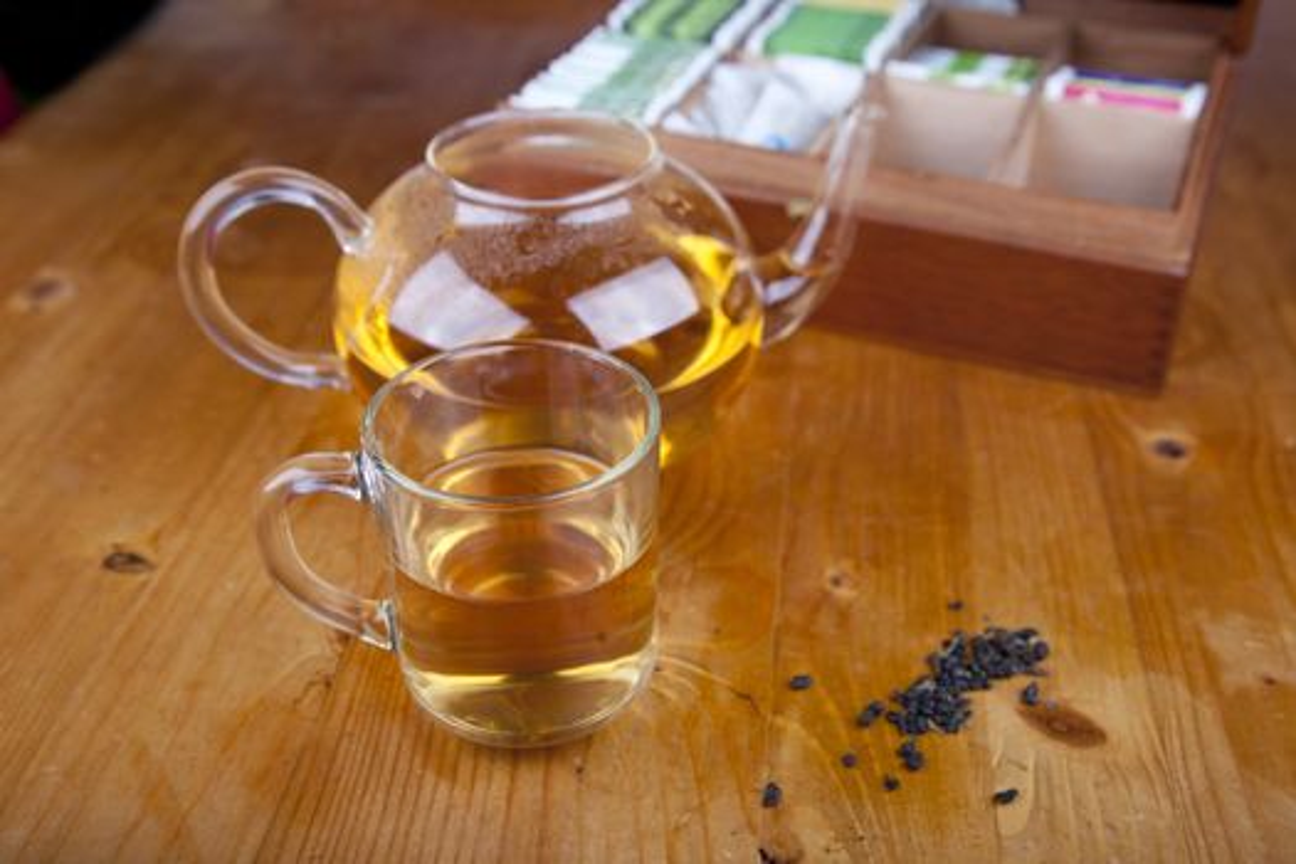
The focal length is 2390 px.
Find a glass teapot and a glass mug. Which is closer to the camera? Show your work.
Glass teapot: pixel (541, 257), depth ≈ 69.3 cm
Glass mug: pixel (499, 534), depth ≈ 61.8 cm
Compare the depths: 61.8 < 69.3
Closer to the camera: glass mug
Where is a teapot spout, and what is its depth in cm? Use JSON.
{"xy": [820, 228], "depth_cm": 76.6}
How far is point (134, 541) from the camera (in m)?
0.720
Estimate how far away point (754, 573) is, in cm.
71.2
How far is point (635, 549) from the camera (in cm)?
63.1
